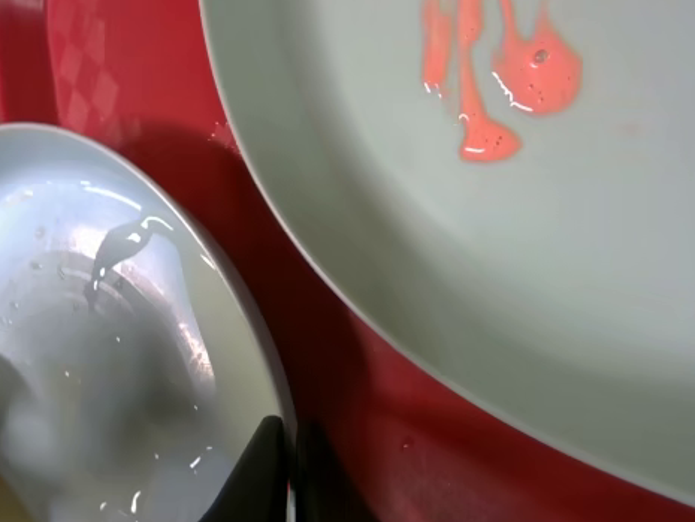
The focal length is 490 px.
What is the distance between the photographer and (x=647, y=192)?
0.251 ft

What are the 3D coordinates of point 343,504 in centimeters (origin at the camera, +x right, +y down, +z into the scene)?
(-0.1, 3.0, 6.1)

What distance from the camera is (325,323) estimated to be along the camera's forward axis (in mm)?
110

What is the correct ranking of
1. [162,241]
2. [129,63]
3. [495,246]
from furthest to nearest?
[129,63] > [162,241] > [495,246]

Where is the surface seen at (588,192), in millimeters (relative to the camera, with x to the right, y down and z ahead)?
(37, -11, 80)

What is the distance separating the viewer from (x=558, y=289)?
0.082 meters

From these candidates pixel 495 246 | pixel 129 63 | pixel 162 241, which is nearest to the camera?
pixel 495 246

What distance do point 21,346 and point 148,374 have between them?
0.055m

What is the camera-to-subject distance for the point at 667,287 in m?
0.076

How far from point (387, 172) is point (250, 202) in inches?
1.58

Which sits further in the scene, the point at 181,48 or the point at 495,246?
the point at 181,48

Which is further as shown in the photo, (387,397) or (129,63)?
(129,63)

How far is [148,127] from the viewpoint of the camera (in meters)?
0.137

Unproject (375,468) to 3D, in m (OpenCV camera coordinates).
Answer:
(0.006, 0.045, 0.106)

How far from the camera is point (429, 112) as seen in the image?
0.300 ft

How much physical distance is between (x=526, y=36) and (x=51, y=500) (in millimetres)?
176

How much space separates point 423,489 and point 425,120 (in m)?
0.073

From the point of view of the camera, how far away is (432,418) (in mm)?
98

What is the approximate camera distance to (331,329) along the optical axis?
0.109m

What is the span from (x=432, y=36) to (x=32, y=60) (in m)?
0.149

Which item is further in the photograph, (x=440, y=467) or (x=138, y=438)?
(x=138, y=438)

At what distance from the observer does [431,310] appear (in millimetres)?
86

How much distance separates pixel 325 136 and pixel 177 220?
0.045 metres
